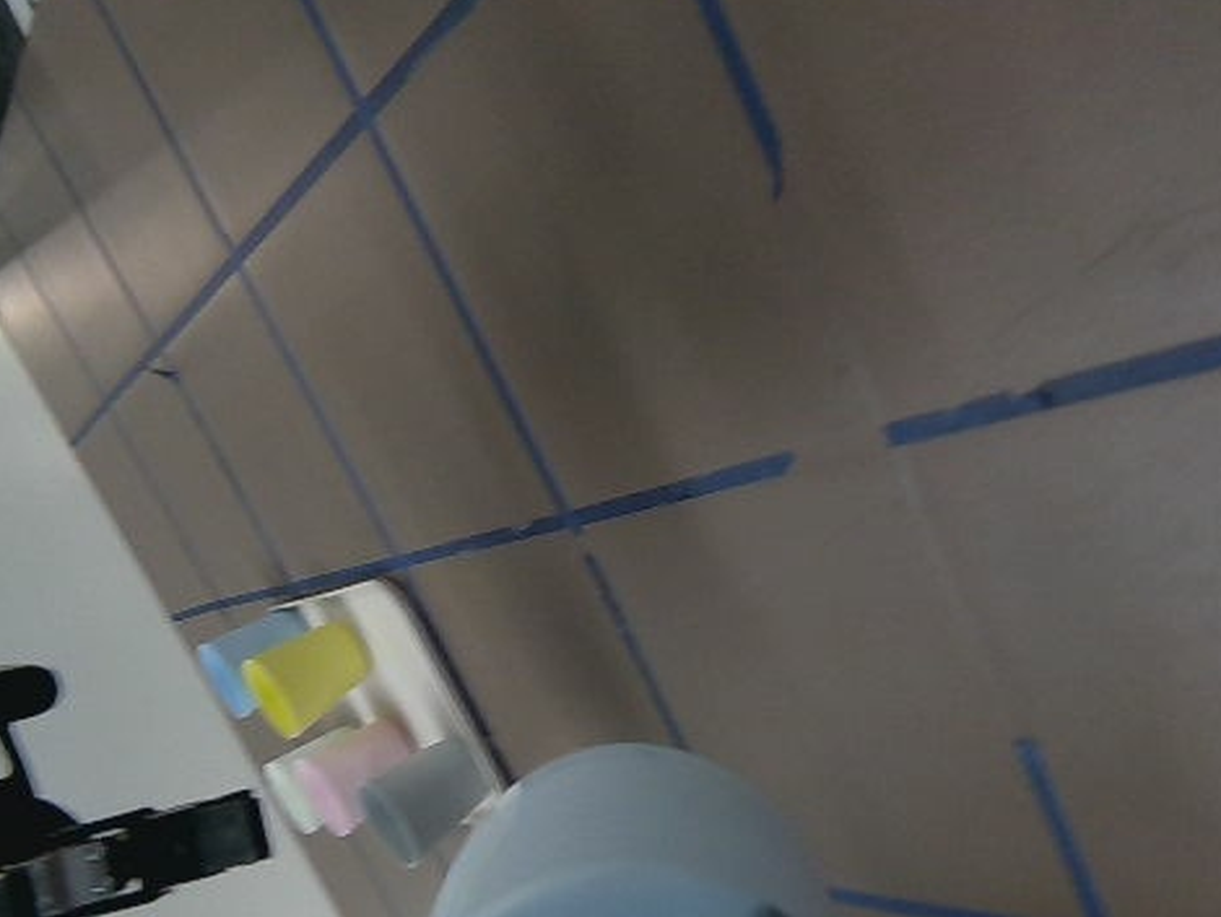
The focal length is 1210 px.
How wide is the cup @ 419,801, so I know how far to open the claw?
63 mm
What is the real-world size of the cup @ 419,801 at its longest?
94 mm
